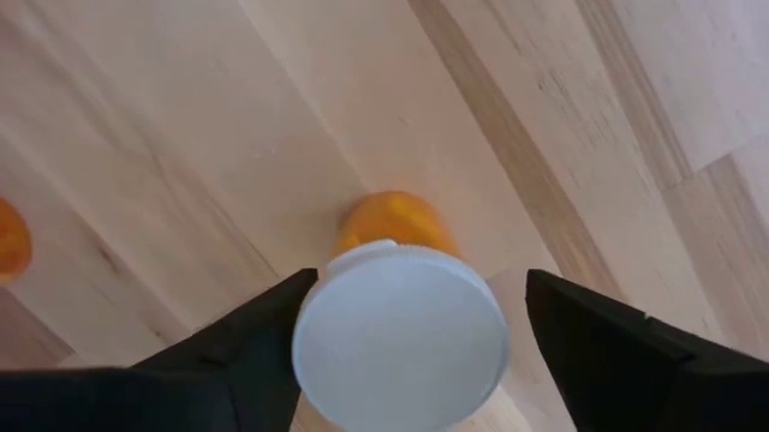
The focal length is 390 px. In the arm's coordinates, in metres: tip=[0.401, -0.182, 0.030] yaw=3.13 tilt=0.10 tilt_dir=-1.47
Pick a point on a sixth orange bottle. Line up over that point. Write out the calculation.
Sixth orange bottle: pixel (397, 330)
Where the gripper would land: (429, 282)
Offset right in the picture: about -0.009 m
Offset up in the picture: about 0.005 m (measured parallel to the ground, though from here the point appears below the landing spot)
Picture right, in the arm's axes = (cos(yaw), sin(yaw)) = (cos(3.13), sin(3.13)) = (-1.000, 0.012)
Picture up, in the arm's axes = (-sin(yaw), cos(yaw)) = (-0.012, -1.000)
Move = offset right * picture right + offset up * picture up = -0.009 * (-1.000, 0.012) + 0.005 * (-0.012, -1.000) = (0.009, -0.005) m
New position = tip + move = (0.401, -0.182) + (0.009, -0.005) = (0.410, -0.187) m
Length of the move = sqrt(0.009^2 + (-0.005)^2) = 0.010 m
Already lined up (within 0.02 m)? 0.010 < 0.02, so yes
